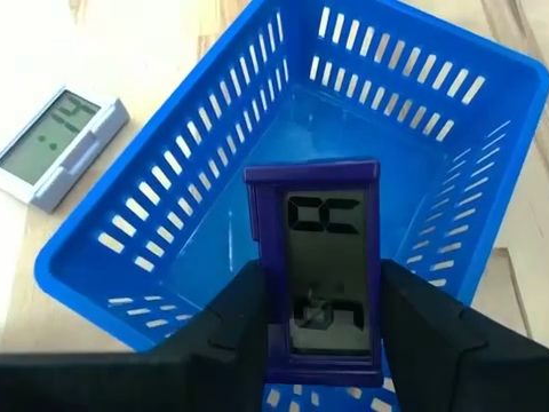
**Question:** Find the real distance, not the image one, between the small grey clock at (58,142) and pixel (73,118). Answer in centimetres.
**Answer:** Roughly 1.3 centimeters.

**Question:** camera to the small grey clock at (58,142) distance pls
Answer in centimetres.
**Answer:** Roughly 17.3 centimeters.

**Question:** Is pixel (525,65) less than 8.2 centimeters out from the lens?
**Answer:** Nope.

**Question:** Report the depth value at the blue basket at (188,195). Answer in centimetres.
**Answer:** Roughly 15.5 centimeters.

**Question:** Given 4 centimeters, is the small purple clock at (323,275) nearer the camera than that?
**Answer:** Nope.

**Question:** From the camera's point of view, is pixel (105,54) more than 10 centimeters away?
**Answer:** Yep.

**Question:** Depth check: is pixel (73,118) in front of pixel (85,216) from the camera's point of view?
**Answer:** Nope.

**Question:** I want to know how far pixel (418,100) is from the camera. Answer in centimetres.
**Answer:** Roughly 16.9 centimeters.

